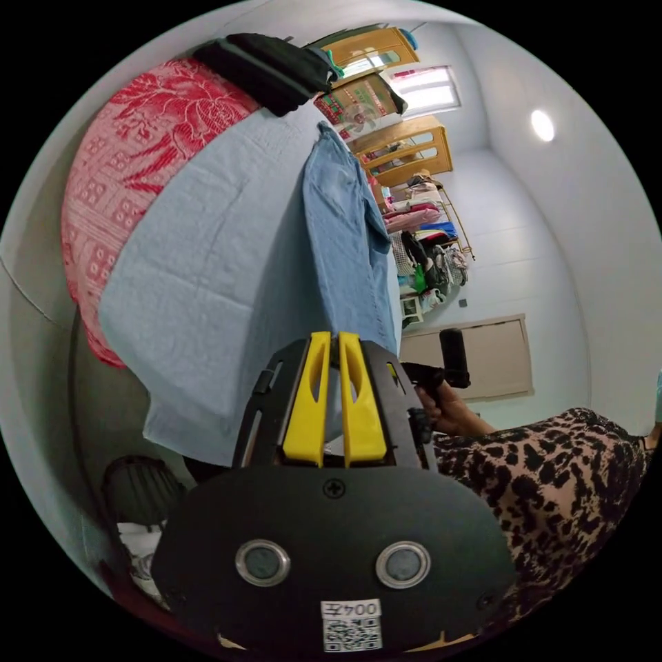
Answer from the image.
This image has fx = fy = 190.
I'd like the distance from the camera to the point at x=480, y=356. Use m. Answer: 2.30 m
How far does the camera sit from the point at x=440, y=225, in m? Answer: 2.34 m
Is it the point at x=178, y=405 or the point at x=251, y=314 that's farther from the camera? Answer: the point at x=251, y=314
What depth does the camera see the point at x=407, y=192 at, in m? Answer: 2.69 m
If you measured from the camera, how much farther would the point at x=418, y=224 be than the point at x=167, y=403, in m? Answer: 2.38 m
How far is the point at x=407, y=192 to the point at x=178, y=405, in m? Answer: 3.89 m
